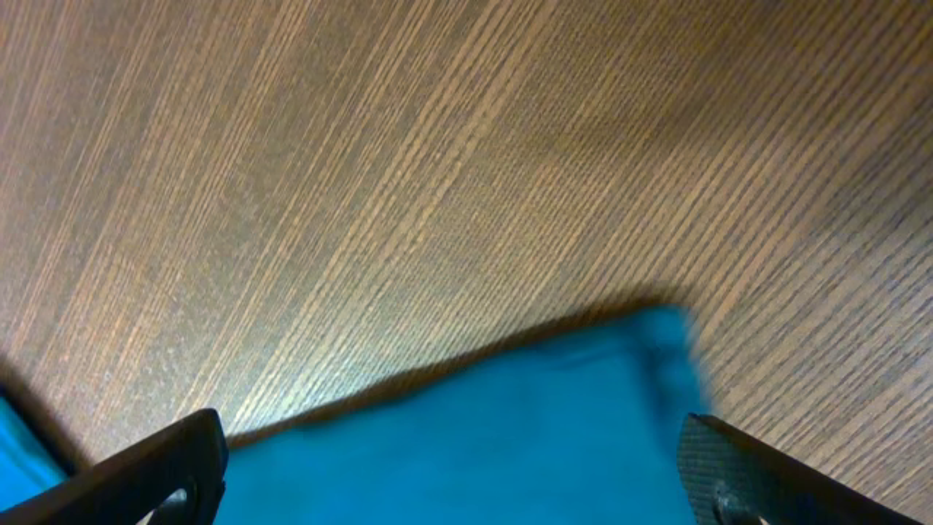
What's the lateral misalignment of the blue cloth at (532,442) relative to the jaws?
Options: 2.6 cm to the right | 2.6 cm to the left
2.6 cm to the right

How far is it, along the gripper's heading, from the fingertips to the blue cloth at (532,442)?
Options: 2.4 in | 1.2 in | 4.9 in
2.4 in

